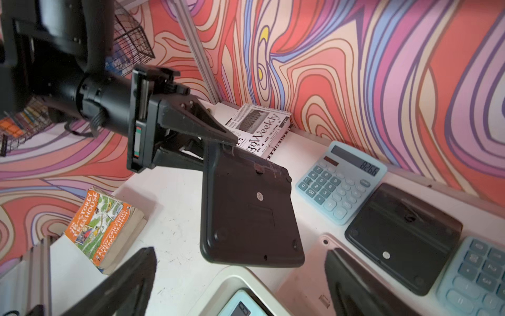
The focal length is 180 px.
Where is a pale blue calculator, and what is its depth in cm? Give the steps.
Location: (339, 182)
Edges: (318, 210), (362, 152)
Span in the image = √((362 − 318)² + (210 − 152)²) = 73 px
True span ≈ 15.1 cm
Distance = focal length × true span / span in the image = 180 × 15.1 / 73 = 37.2 cm
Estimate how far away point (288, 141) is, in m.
0.515
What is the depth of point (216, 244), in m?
0.134
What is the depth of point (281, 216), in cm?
18.9
